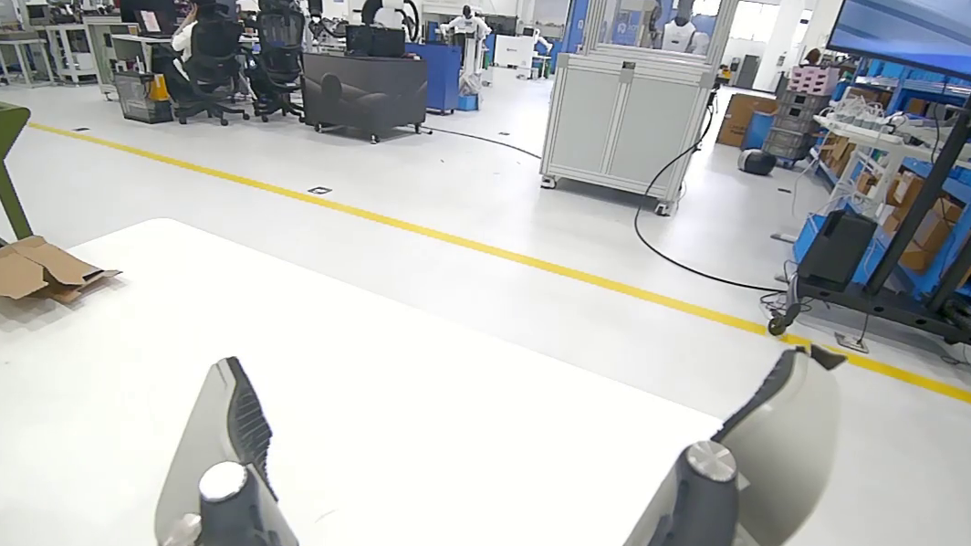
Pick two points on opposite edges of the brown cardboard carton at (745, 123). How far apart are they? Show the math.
True size ≈ 59.0 cm
Edges: (738, 146), (755, 95)
Size in the image = sqrt((755 - 738)^2 + (146 - 95)^2) = 54 px
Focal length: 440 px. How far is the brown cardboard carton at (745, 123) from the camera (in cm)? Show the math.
Depth = focal length * true size / size in the image = 440 * 59.0 / 54 = 480.7 cm
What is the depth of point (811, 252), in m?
1.88
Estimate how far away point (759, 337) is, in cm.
181.8
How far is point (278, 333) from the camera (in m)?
0.54
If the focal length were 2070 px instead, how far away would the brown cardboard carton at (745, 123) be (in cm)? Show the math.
Depth = focal length * true size / size in the image = 2070 * 59.0 / 54 = 2261.7 cm
